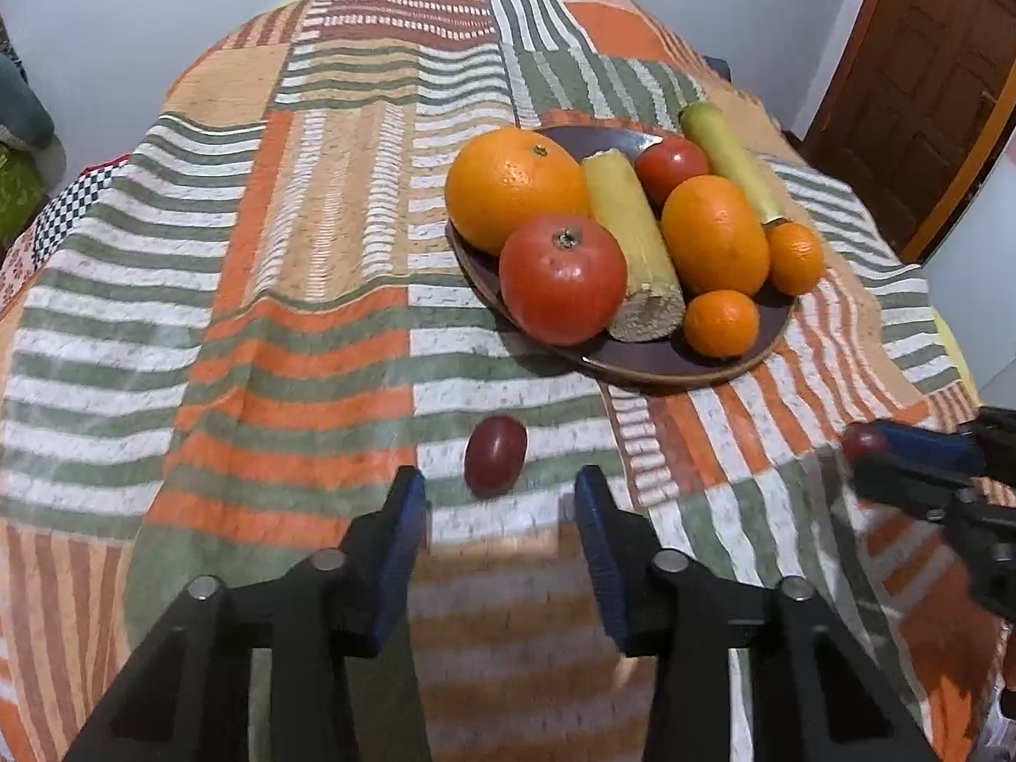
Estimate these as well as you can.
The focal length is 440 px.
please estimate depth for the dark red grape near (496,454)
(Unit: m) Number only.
0.138

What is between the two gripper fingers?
A small dark red, grape-like fruit

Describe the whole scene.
A surface is covered with a patchwork cloth striped in green, white, orange and tan. A dark plate near the back holds orange fruits, red tomato-like items and corn, while a small dark red fruit lies on the cloth in front of it. A black and blue gripper reaches in from the bottom, and part of another one is visible at the right.

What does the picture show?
A gripper reaches toward a small dark red fruit on a striped cloth, with a plate of fruit and corn behind it.

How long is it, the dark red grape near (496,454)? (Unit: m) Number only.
0.029

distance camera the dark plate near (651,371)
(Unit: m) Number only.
0.174

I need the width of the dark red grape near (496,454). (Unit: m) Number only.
0.020

